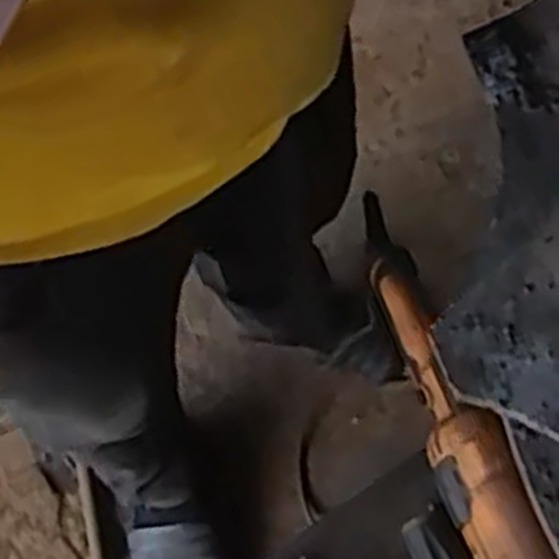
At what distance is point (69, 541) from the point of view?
3.791 ft

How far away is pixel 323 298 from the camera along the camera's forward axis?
4.142ft

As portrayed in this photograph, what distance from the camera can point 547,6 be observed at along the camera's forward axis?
412 millimetres

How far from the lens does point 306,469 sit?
3.914ft

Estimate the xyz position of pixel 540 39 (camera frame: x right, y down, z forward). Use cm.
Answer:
(10.2, -9.3, 40.0)

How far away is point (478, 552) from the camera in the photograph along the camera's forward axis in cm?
60.5

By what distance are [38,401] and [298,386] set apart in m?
0.685

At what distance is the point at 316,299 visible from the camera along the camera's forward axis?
1.255 meters

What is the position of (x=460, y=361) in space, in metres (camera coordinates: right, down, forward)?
(0.062, 0.029, 0.347)

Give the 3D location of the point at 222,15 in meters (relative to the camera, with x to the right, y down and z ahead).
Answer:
(-0.016, -0.074, 0.291)

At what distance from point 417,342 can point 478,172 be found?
742mm

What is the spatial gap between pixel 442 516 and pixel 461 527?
0.021 metres

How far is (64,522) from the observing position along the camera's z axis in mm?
1164

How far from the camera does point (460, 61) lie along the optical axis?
55.80 inches

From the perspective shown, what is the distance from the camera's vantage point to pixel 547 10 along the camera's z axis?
1.349ft
